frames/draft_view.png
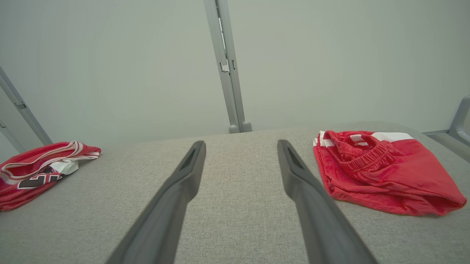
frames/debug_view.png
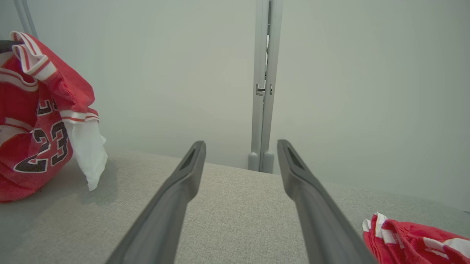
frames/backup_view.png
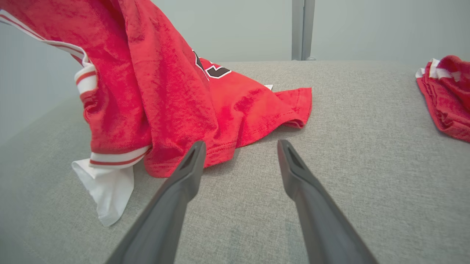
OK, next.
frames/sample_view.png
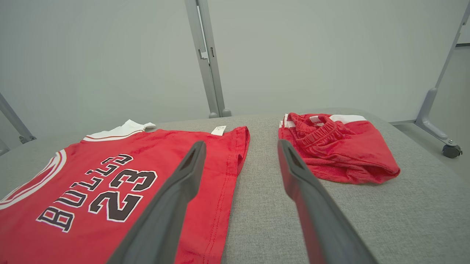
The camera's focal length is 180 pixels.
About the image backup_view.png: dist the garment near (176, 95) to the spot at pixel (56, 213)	21.1cm
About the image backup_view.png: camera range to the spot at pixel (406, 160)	16.5cm
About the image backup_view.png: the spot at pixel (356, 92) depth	25.2cm
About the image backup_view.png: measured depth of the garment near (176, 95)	19.9cm
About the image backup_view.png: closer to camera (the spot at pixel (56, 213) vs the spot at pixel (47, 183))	the spot at pixel (56, 213)
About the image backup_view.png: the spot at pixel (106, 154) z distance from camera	15.5cm
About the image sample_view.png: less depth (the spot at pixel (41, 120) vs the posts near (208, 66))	the posts near (208, 66)
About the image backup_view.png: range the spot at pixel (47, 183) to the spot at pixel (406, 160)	44.1cm
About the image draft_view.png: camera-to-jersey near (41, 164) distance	38.2cm
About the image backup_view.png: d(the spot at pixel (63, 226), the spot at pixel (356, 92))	41.1cm
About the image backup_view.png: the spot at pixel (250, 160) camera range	19.6cm
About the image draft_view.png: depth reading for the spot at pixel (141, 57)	66.7cm
